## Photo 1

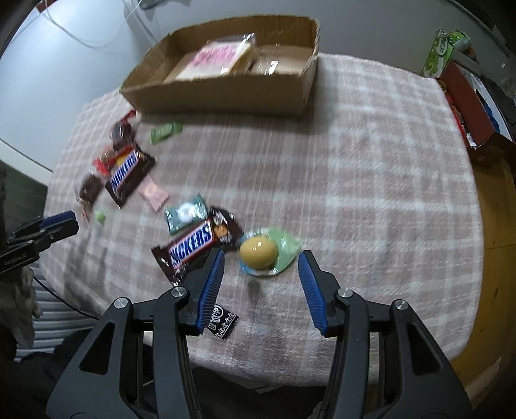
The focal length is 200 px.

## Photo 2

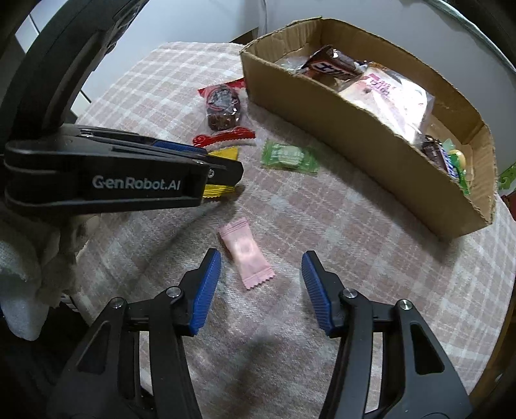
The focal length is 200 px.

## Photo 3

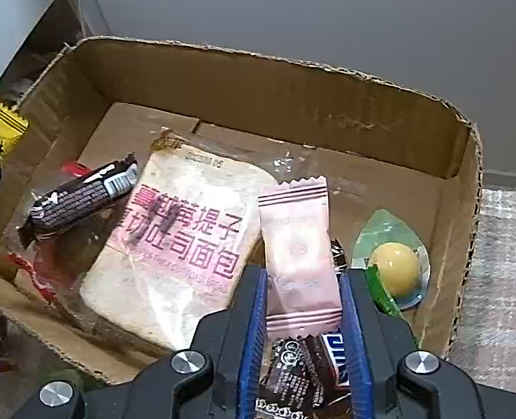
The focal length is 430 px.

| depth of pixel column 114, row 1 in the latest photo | 713 mm |
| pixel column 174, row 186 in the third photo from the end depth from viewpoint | 203 mm |
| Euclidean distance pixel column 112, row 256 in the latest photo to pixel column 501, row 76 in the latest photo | 701 mm |
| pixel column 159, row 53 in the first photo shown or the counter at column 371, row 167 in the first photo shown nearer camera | the counter at column 371, row 167 in the first photo shown |
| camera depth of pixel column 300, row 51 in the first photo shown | 230 mm |
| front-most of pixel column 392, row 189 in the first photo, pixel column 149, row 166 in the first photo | pixel column 392, row 189 in the first photo |
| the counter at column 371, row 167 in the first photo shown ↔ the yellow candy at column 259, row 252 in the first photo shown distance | 135 mm |
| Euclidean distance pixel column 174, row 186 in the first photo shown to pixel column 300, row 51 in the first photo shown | 263 mm |
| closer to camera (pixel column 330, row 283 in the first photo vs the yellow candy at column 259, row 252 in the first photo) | pixel column 330, row 283 in the first photo |
